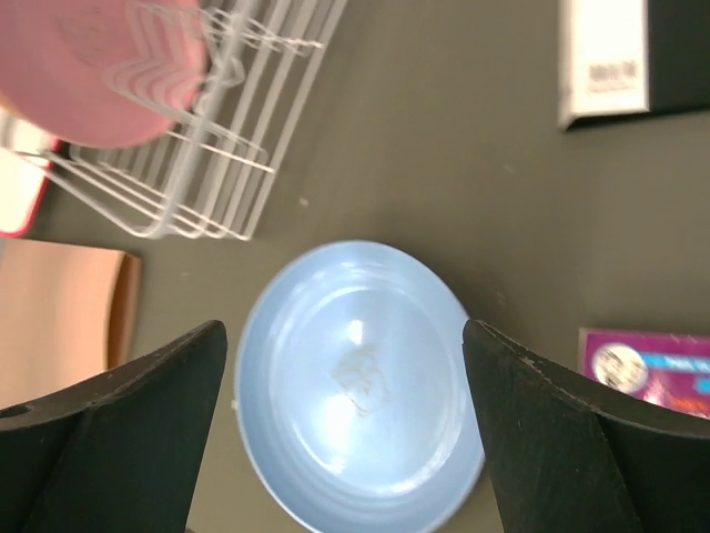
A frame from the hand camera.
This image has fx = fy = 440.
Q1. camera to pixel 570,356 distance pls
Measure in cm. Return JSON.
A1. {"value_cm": 25.2}

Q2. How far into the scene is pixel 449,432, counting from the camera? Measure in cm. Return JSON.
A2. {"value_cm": 26.8}

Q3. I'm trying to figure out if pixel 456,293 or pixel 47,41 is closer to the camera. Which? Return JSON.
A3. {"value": "pixel 456,293"}

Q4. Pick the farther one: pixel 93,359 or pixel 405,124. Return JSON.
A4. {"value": "pixel 93,359"}

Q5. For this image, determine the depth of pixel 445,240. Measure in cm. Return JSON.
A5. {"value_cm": 30.1}

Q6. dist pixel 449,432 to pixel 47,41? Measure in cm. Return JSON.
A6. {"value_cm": 43.9}

